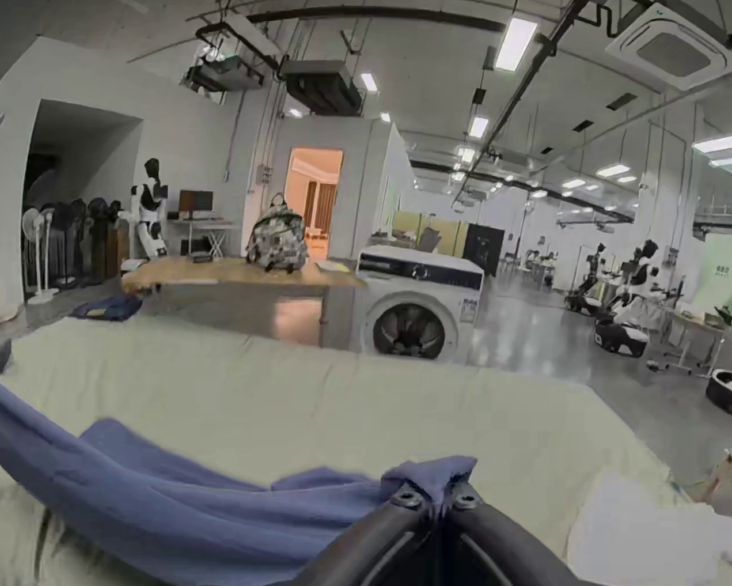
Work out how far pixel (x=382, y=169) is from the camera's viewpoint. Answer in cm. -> 624.5
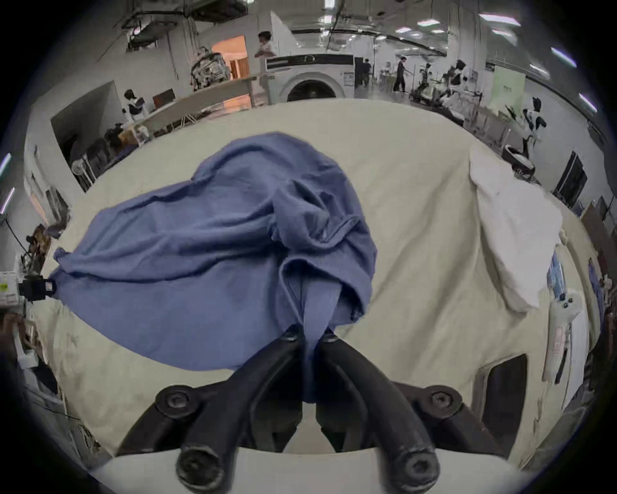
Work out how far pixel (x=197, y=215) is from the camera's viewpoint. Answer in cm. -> 18.9
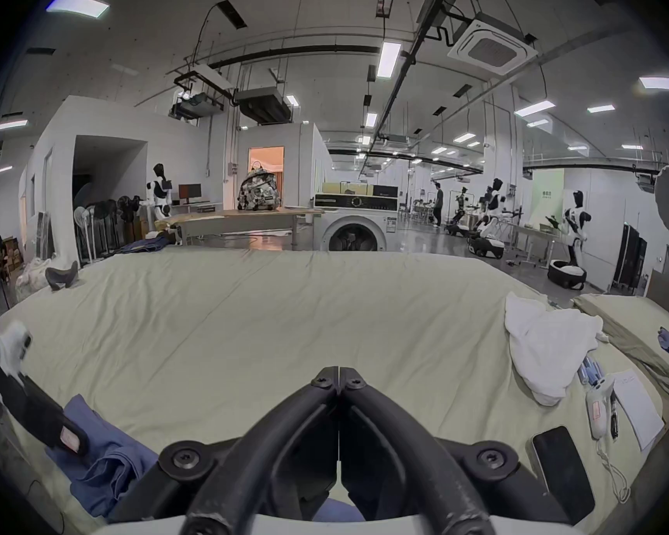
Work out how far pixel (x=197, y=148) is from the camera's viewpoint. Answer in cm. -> 492.7
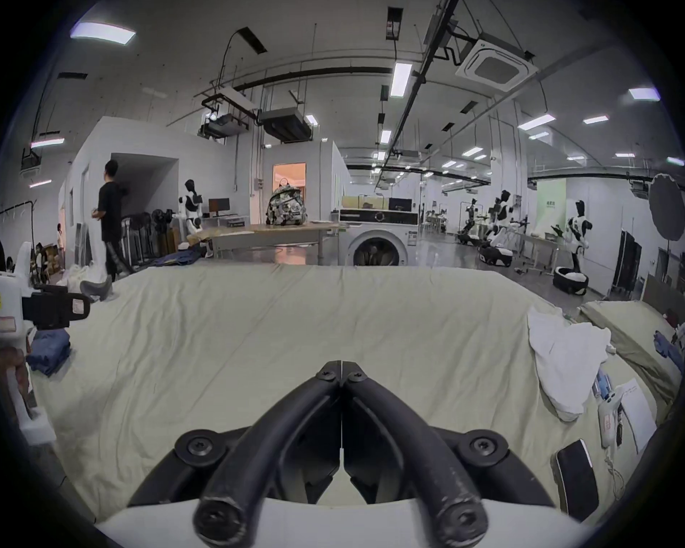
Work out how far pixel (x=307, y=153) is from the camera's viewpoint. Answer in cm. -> 573.3
